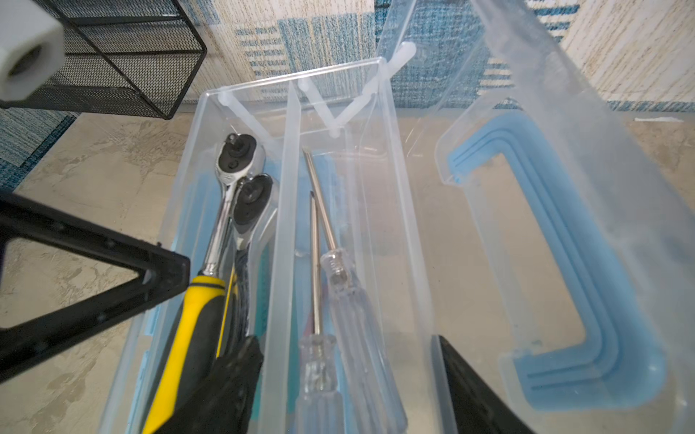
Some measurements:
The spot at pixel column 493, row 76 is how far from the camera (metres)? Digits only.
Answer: 0.321
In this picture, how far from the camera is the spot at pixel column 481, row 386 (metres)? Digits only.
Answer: 0.069
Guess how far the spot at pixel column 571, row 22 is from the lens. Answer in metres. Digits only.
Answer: 0.261
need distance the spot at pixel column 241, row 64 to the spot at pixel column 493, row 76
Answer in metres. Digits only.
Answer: 0.366
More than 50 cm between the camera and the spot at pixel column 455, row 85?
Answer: no
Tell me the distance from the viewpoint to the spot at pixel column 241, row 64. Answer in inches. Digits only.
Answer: 15.1
